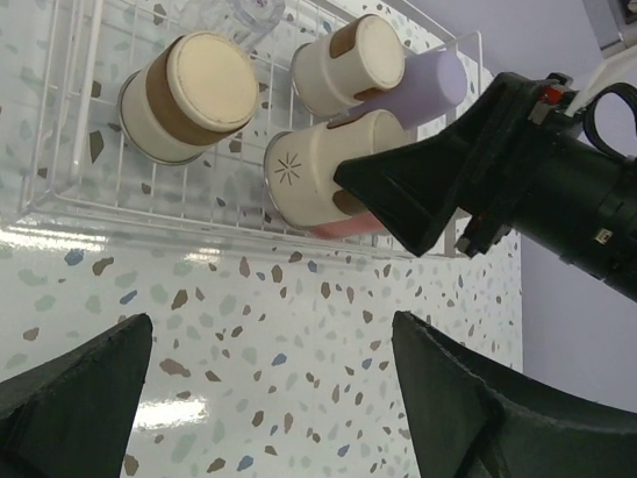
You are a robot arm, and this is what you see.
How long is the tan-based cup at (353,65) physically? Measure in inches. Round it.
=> 4 inches
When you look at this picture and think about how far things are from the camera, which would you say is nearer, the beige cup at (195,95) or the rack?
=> The beige cup
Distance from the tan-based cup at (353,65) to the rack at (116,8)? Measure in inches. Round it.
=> 8 inches
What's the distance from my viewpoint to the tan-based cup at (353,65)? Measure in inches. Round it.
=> 15 inches
